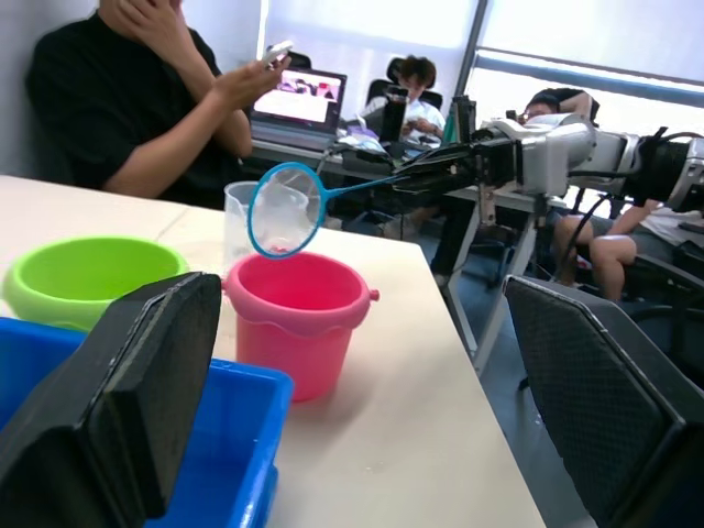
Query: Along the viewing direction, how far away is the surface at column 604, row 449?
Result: Approx. 67mm.
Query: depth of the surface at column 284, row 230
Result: Approx. 365mm.
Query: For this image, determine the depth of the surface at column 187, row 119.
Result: Approx. 863mm.
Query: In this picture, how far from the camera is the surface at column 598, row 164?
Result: Approx. 415mm.
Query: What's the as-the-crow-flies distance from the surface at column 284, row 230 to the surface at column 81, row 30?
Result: Approx. 789mm.
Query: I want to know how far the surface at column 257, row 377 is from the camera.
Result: Approx. 250mm.
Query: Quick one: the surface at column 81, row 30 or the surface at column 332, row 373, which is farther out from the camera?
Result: The surface at column 81, row 30.
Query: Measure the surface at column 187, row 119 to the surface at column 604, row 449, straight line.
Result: Approx. 930mm.
